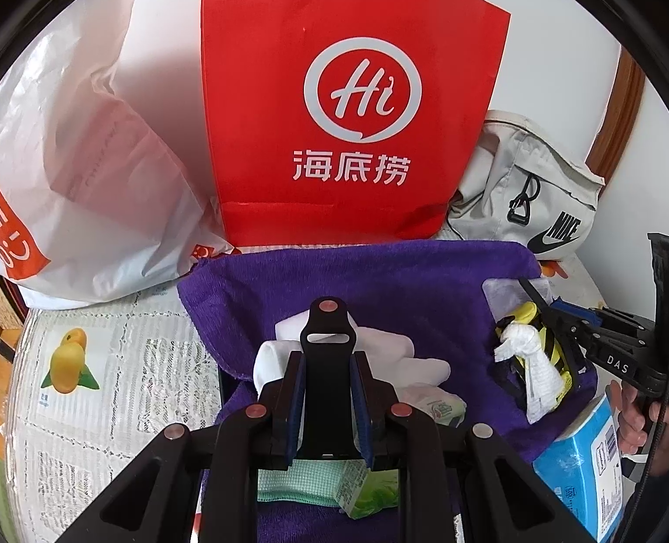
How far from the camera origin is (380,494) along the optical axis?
0.313ft

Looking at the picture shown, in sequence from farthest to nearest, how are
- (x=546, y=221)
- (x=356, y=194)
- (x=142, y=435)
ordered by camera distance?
(x=546, y=221), (x=356, y=194), (x=142, y=435)

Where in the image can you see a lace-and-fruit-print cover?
[112, 381]

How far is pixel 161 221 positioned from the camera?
0.177 meters

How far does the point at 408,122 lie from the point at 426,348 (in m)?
0.181

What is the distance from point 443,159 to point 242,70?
17.5 centimetres

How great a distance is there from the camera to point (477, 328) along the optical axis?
0.727 feet

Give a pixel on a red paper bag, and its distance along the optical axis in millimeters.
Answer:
[353, 118], 174 millimeters

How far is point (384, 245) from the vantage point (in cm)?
23.0

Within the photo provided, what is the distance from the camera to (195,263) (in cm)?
22.3

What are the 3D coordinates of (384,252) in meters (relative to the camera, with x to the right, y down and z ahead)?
(0.044, -0.016, 0.230)

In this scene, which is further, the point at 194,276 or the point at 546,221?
the point at 546,221

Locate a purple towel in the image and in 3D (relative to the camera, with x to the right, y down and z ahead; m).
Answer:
(374, 285), at (0.036, 0.012, 0.236)

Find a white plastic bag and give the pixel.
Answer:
(82, 197)

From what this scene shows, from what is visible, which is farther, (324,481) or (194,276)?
(194,276)

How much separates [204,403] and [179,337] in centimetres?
5.9

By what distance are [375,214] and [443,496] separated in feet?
0.752

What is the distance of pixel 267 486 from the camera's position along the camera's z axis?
0.317ft

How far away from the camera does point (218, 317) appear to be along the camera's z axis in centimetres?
16.1

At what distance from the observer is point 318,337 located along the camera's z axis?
0.131 metres

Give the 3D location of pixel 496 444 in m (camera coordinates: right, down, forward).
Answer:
(0.047, 0.048, 0.054)
